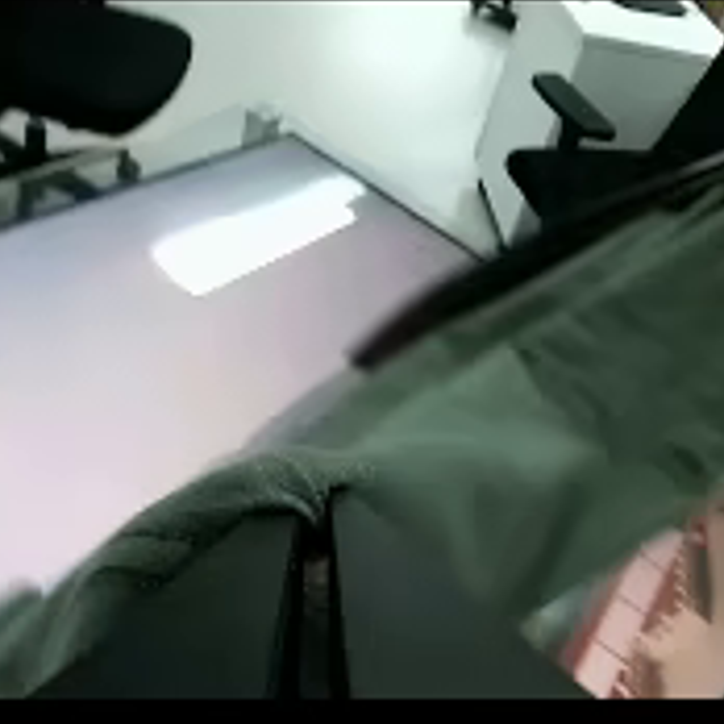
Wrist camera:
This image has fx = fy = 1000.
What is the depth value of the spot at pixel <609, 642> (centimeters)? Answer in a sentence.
In camera coordinates, the spot at pixel <609, 642> has a depth of 90.9 centimeters.
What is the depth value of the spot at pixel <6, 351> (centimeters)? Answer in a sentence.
In camera coordinates, the spot at pixel <6, 351> has a depth of 99.8 centimeters.
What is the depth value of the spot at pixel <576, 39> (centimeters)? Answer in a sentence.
In camera coordinates, the spot at pixel <576, 39> has a depth of 237.9 centimeters.
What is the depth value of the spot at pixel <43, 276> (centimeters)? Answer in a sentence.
In camera coordinates, the spot at pixel <43, 276> has a depth of 110.1 centimeters.
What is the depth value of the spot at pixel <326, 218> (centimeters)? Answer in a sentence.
In camera coordinates, the spot at pixel <326, 218> has a depth of 132.2 centimeters.
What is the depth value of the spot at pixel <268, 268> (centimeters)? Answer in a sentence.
In camera coordinates, the spot at pixel <268, 268> has a depth of 120.4 centimeters.
